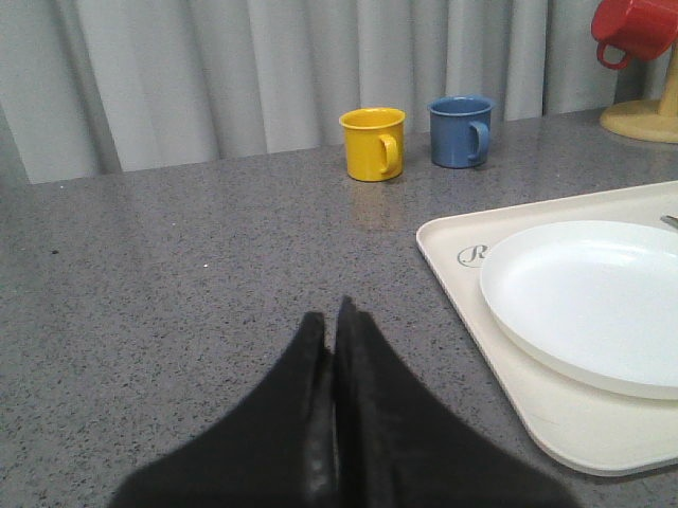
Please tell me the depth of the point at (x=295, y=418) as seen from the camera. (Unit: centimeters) Its depth is about 7.4 cm.
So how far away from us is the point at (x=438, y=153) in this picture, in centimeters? It's about 62.9 cm away.
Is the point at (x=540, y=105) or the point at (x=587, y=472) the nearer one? The closer one is the point at (x=587, y=472).
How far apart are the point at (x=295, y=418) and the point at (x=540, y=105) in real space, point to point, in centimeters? Roughly 78.0 cm in a straight line.
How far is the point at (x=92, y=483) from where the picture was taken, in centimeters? 28.0 cm, roughly.
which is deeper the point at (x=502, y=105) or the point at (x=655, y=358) The point at (x=502, y=105).
